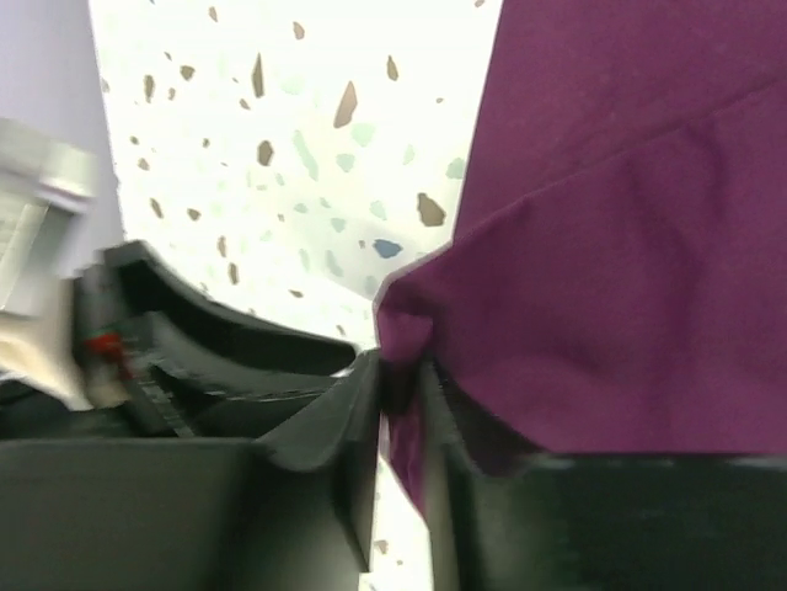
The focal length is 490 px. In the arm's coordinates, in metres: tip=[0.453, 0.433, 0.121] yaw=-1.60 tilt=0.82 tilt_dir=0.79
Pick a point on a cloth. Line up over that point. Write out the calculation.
Cloth: at (603, 302)
Spot straight below the gripper: (472, 318)
Error right in the picture ≈ 0.039 m
Error up in the picture ≈ 0.007 m
Picture right, in the arm's axes = (cos(yaw), sin(yaw)) = (cos(-1.60), sin(-1.60)) = (-0.029, -1.000)
Picture up, in the arm's axes = (-sin(yaw), cos(yaw)) = (1.000, -0.029)
Move = error right × picture right + error up × picture up = 0.039 × (-0.029, -1.000) + 0.007 × (1.000, -0.029) = (0.006, -0.039) m
Target = tip + move = (0.453, 0.433) + (0.006, -0.039) = (0.459, 0.394) m
Distance to move = √(0.006² + (-0.039)²) = 0.039 m
Lined up before moving (within 0.02 m)? 0.039 ≥ 0.02, so no
